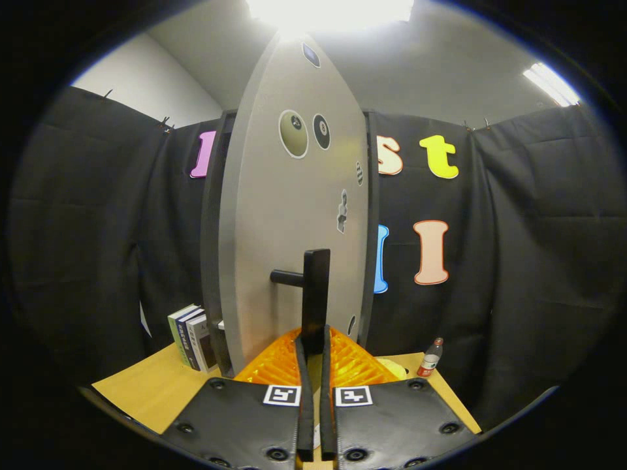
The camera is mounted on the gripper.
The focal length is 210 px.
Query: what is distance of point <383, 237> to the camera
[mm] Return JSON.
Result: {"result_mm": 182}
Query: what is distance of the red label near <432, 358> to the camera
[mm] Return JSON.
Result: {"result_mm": 118}
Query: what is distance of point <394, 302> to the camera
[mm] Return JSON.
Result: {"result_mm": 180}
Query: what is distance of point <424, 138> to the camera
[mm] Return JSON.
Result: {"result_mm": 185}
